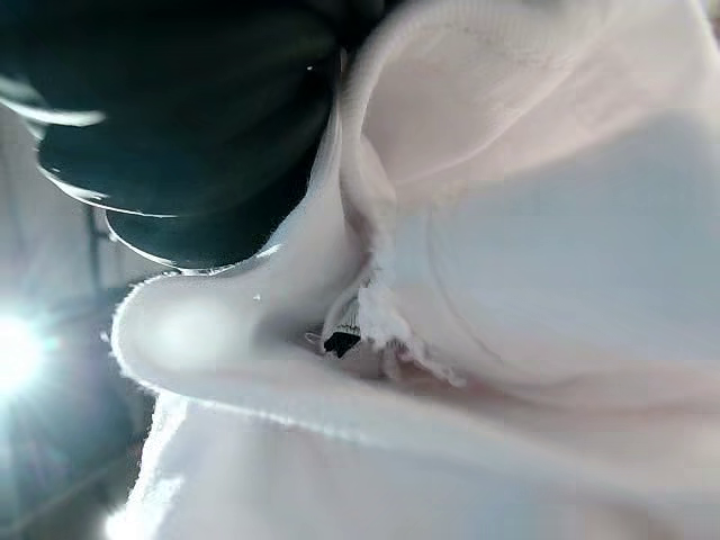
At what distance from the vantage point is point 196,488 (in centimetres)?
7.0

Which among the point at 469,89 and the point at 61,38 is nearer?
the point at 61,38

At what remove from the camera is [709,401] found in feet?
0.323

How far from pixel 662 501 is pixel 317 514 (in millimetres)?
78

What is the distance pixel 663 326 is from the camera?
0.323ft

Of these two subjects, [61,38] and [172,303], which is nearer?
[61,38]

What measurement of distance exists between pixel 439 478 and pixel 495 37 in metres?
0.088

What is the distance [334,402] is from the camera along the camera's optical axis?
0.253 feet

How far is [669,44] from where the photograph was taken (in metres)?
0.104

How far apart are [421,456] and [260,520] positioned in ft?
0.112

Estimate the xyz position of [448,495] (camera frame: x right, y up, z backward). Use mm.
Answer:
(21, -43, -73)

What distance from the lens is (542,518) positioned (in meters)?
0.072

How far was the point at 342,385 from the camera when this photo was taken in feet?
0.265

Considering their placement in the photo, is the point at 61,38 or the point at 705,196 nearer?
the point at 61,38

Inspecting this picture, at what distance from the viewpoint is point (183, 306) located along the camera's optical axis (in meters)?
0.074

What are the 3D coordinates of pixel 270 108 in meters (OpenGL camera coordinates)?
(-0.013, 0.032, -0.063)

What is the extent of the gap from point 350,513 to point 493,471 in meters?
0.031

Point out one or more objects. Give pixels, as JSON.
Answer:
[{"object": "cloth", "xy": [507, 282]}]
